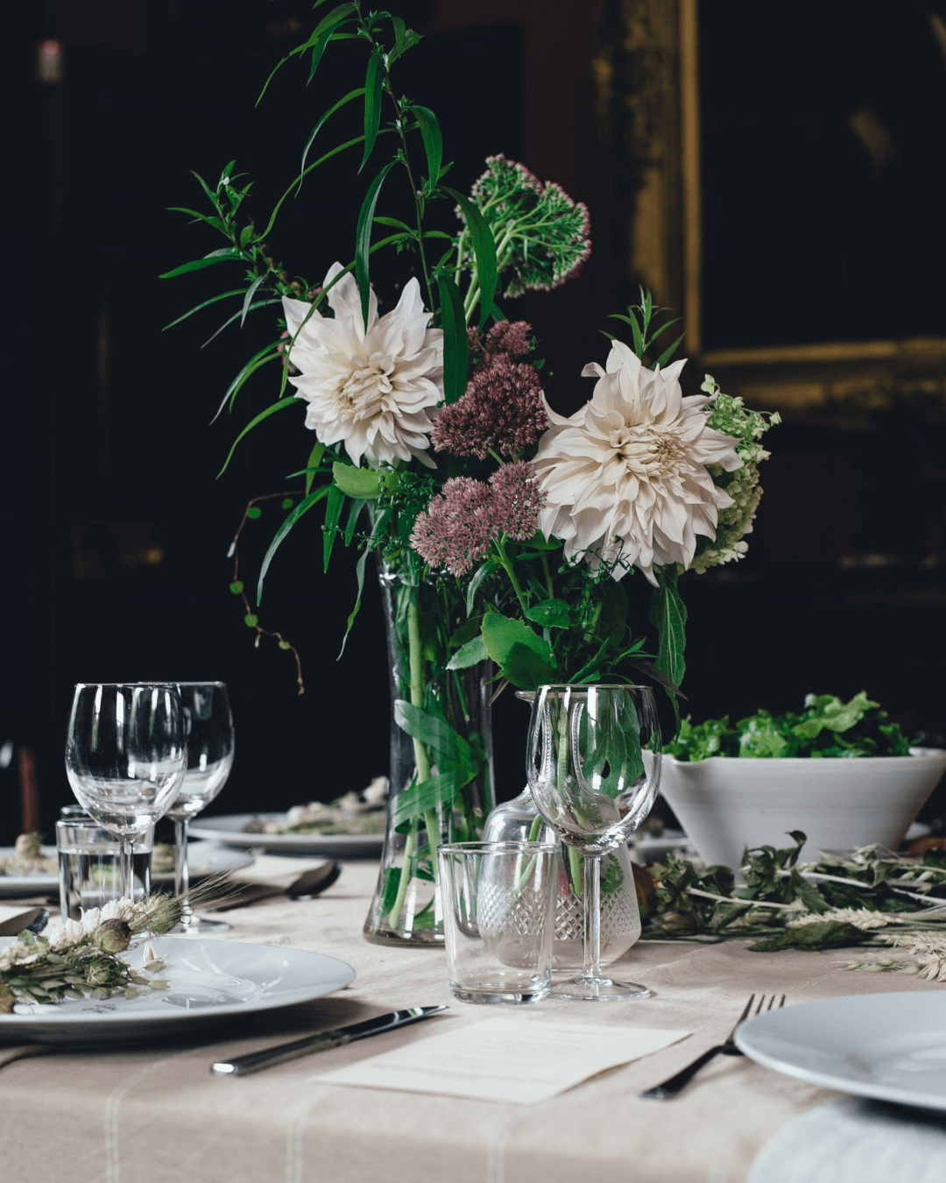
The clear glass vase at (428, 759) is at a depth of 145 centimeters.
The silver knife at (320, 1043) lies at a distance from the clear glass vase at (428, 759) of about 36 centimeters.
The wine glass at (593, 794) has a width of 7 centimeters.
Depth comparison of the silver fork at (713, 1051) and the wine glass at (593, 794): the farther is the wine glass.
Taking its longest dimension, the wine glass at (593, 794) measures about 19 centimeters.
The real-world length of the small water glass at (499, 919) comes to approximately 10 centimeters.
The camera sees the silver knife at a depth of 111 centimeters.
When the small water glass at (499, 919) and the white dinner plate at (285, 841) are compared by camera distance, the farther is the white dinner plate.
